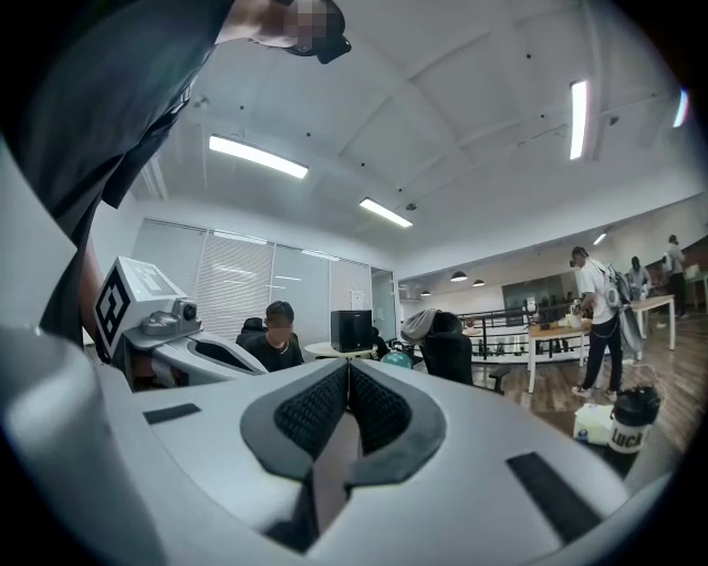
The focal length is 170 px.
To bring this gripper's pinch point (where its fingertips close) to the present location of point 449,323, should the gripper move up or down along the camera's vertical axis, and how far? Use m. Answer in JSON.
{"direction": "down", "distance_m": 0.241}

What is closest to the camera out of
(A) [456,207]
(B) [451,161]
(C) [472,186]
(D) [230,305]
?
(D) [230,305]

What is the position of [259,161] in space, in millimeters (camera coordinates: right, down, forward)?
(-1080, -1351, 1550)

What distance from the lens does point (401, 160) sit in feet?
8.321

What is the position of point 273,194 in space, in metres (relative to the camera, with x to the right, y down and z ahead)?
(-1.472, -1.580, 2.748)

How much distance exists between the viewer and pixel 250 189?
8.112 feet

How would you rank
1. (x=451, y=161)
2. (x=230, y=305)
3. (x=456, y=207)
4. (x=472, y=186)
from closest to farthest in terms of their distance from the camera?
(x=230, y=305)
(x=451, y=161)
(x=472, y=186)
(x=456, y=207)

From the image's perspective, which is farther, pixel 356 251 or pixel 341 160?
pixel 356 251

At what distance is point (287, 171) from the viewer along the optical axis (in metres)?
1.759

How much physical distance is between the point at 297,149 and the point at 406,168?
6.362 ft

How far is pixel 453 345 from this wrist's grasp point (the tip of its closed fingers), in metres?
1.094

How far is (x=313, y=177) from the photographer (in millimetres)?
2741

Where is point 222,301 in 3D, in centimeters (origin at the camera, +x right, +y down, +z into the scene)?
(-183.6, 31.6, 200.5)

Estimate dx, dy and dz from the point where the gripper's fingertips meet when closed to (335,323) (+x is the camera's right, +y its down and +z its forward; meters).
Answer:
(-0.204, 0.488, 1.879)

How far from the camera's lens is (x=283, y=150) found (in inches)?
84.88

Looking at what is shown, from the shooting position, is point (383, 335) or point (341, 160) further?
point (383, 335)

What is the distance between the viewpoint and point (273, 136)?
6.223ft

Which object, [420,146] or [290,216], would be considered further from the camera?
[290,216]

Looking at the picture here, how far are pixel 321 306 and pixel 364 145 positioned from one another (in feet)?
9.346

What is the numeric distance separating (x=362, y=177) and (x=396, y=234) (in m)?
2.216

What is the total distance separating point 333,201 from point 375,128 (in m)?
1.687

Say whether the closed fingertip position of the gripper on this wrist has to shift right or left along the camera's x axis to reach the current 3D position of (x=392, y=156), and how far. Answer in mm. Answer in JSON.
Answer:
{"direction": "right", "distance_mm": 676}

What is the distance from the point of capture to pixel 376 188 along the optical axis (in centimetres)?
314.7

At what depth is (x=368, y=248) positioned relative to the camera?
159.98 inches

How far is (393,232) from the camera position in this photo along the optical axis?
182.09 inches

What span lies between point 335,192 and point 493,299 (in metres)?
6.324

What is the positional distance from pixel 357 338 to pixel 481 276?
6166 millimetres
